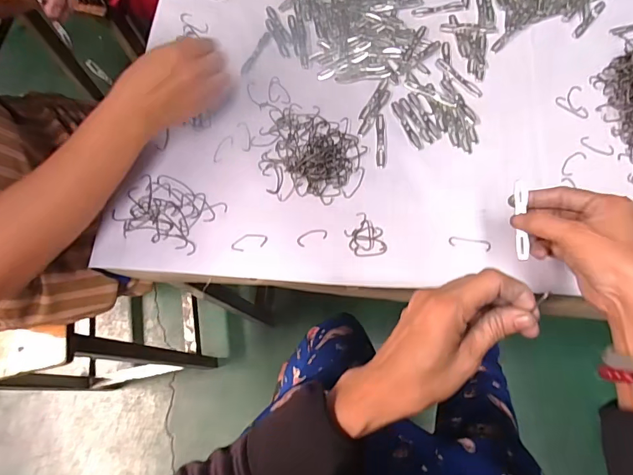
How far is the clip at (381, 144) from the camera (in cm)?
48.9
